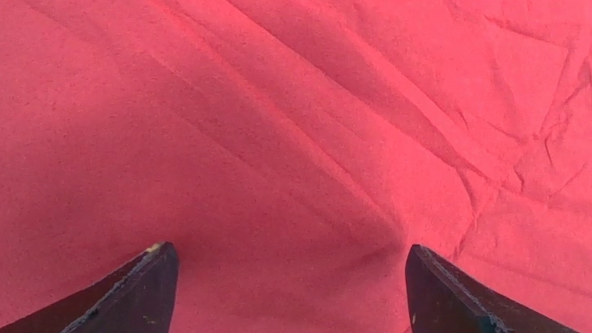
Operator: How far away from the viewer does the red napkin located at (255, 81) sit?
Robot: Roughly 13.9 cm.
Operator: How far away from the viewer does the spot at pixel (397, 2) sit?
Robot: Roughly 13.7 cm.
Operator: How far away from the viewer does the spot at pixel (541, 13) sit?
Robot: Roughly 14.5 cm.
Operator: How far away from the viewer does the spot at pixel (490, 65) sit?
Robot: Roughly 14.6 cm.
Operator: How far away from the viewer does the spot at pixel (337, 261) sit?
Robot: Roughly 15.5 cm.
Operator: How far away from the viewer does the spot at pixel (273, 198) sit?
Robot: Roughly 14.6 cm.
